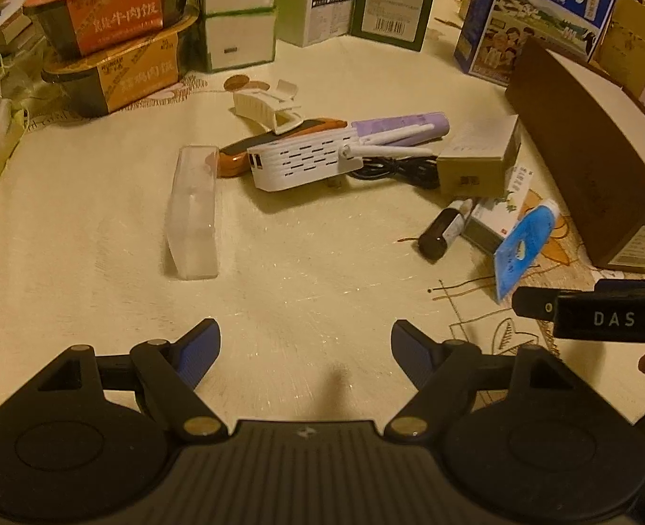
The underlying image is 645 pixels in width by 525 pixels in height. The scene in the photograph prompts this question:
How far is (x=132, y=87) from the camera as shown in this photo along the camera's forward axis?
0.338 m

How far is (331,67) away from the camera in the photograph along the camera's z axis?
44.3 centimetres

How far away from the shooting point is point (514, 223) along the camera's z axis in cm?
27.6

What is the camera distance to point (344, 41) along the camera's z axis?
0.506 metres

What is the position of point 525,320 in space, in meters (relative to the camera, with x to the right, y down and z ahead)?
(0.166, 0.049, 0.252)

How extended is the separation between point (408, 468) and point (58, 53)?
469 mm

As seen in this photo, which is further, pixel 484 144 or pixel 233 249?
pixel 484 144

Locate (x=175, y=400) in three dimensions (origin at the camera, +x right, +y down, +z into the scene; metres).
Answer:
(-0.032, 0.031, 0.068)

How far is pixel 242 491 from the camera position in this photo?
46 millimetres

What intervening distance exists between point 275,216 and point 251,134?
0.369 feet

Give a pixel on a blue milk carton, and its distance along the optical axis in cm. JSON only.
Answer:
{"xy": [533, 9], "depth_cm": 37.0}

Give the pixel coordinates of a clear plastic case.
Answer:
(190, 212)

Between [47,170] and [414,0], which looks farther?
[414,0]

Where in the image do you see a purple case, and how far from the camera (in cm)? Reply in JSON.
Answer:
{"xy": [398, 122], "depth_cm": 34.2}

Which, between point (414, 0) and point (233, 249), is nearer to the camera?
point (233, 249)

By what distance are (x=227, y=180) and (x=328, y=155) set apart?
0.094 metres

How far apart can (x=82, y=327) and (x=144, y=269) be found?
0.066m

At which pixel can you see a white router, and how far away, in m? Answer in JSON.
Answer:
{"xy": [301, 160], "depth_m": 0.257}

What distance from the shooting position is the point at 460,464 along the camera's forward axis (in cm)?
5.1

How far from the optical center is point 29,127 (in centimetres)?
32.0

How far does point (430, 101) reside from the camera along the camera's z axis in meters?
0.424
